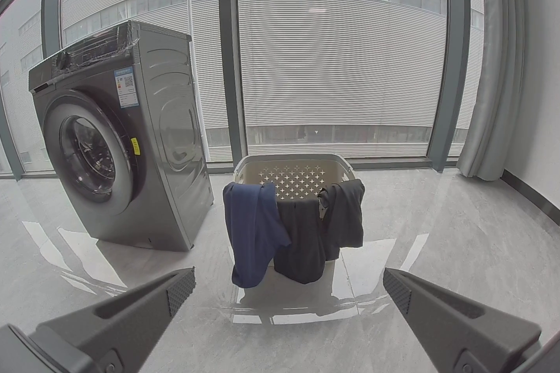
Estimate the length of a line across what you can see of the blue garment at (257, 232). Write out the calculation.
Actual size ≈ 16.5 cm
Opposite edges: (228, 236), (285, 230)
Apparent size = √((285 − 228)² + (236 − 230)²) = 57 px
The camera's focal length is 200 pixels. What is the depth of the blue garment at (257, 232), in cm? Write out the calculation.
Depth = focal length × actual size / apparent size = 200 × 16.5 / 57 = 57.9 cm
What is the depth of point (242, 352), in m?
0.44
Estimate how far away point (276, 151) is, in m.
1.43
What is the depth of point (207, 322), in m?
0.52
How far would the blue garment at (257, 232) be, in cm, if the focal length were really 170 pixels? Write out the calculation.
Depth = focal length × actual size / apparent size = 170 × 16.5 / 57 = 49.2 cm
